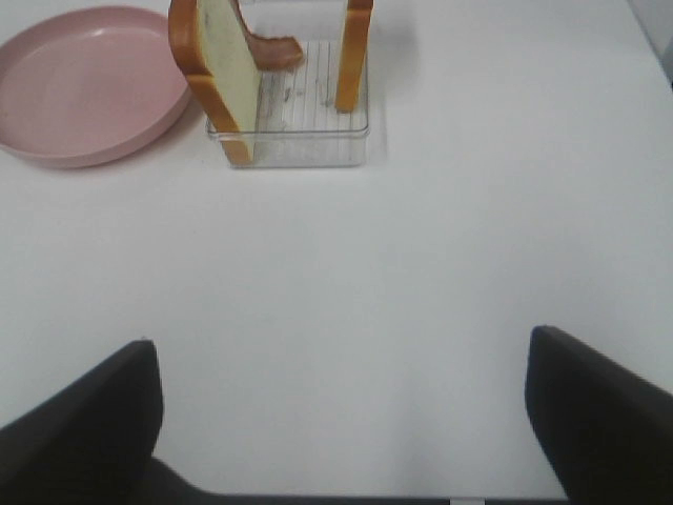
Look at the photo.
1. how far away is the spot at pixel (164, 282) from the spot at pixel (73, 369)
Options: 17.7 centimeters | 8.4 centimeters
8.4 centimeters
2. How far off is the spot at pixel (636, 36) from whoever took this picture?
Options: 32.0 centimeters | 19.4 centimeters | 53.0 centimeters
53.0 centimeters
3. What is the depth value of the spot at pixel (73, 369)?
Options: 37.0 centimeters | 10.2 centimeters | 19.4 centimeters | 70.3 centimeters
37.0 centimeters
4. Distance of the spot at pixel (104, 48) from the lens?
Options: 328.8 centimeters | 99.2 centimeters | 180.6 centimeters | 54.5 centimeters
54.5 centimeters
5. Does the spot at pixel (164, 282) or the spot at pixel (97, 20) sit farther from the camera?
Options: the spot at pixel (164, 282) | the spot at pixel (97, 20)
the spot at pixel (97, 20)
